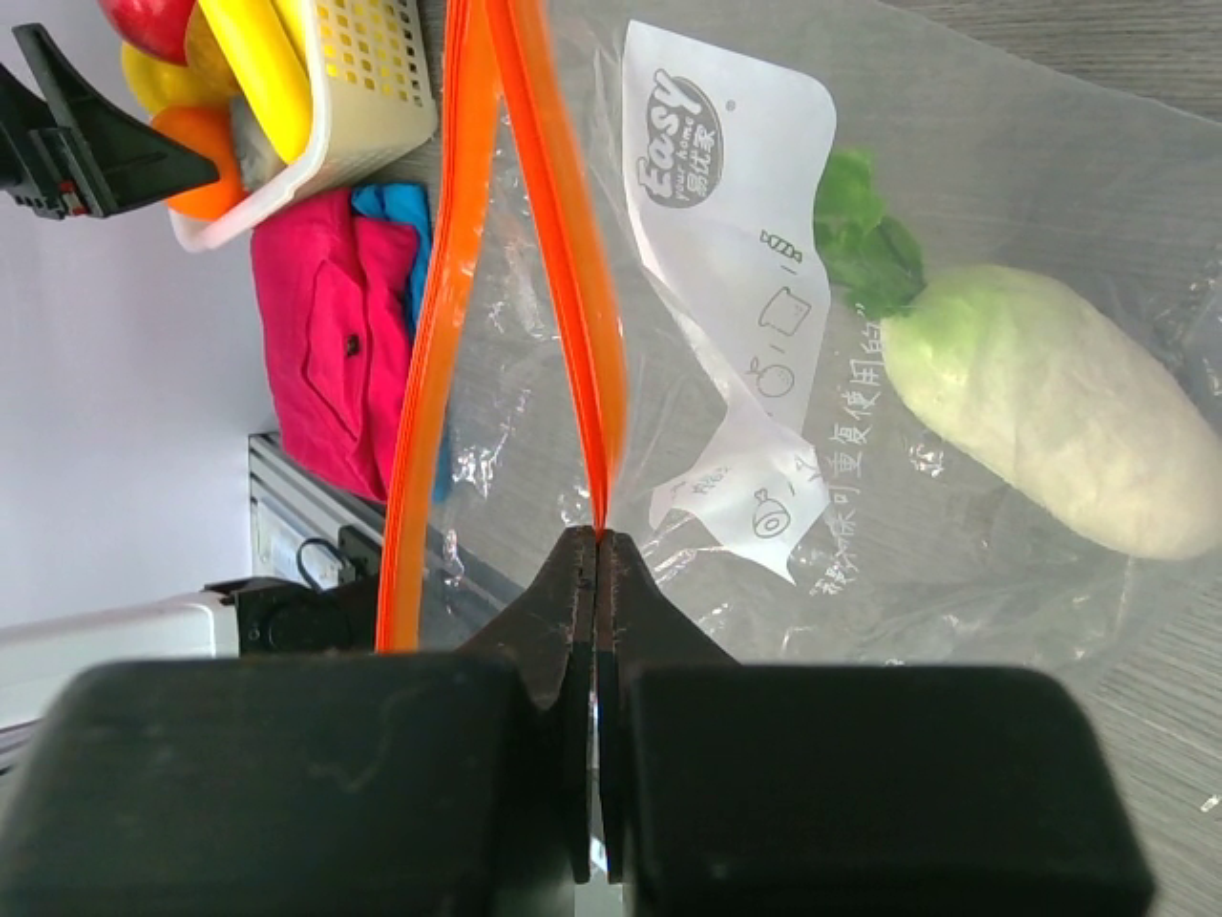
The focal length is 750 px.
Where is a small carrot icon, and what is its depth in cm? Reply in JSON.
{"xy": [774, 245], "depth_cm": 35.5}
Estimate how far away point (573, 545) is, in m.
0.131
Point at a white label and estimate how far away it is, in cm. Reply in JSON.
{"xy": [745, 325], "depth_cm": 37.4}
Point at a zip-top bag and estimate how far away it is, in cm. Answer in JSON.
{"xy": [955, 209], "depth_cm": 29.5}
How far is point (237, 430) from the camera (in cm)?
80.0
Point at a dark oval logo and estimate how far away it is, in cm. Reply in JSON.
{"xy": [682, 138], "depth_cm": 37.7}
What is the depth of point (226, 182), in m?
0.506
